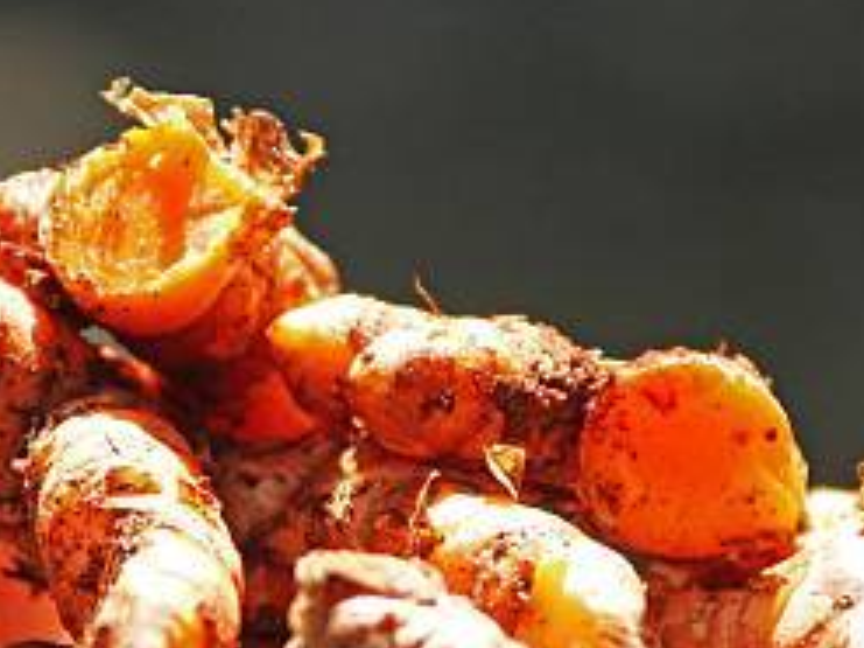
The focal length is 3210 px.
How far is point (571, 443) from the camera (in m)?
0.28
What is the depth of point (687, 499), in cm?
27.6
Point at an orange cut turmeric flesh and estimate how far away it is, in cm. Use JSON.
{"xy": [155, 229], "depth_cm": 28.6}
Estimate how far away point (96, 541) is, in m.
0.27
